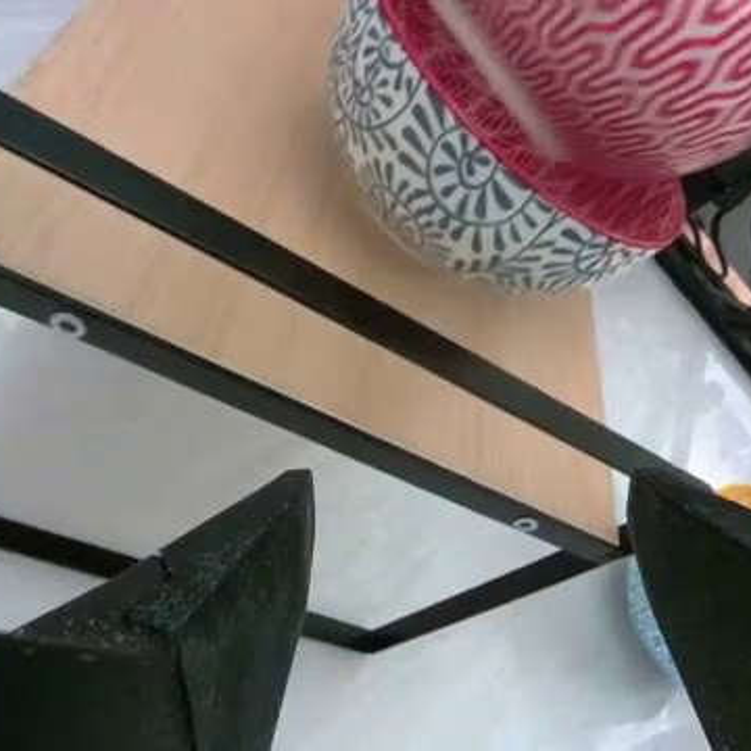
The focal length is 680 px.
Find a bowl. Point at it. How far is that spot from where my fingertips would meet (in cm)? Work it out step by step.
Where the fingertips would meet: at (474, 500), depth ≈ 11.0 cm
Bowl: at (533, 226), depth ≈ 16.1 cm
Ahead = object depth − fingertip depth = 16.1 − 11.0 = 5.1 cm
Right of the fingertips ≈ 1.9 cm
Down from the fingertips ≈ -5.6 cm
Straight-line distance = √(ahead² + right² + down²) = √(5.1² + 1.9² + (-5.6)²) = 7.8 cm
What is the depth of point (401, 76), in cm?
15.0
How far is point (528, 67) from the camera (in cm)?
13.5
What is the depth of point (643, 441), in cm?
54.7
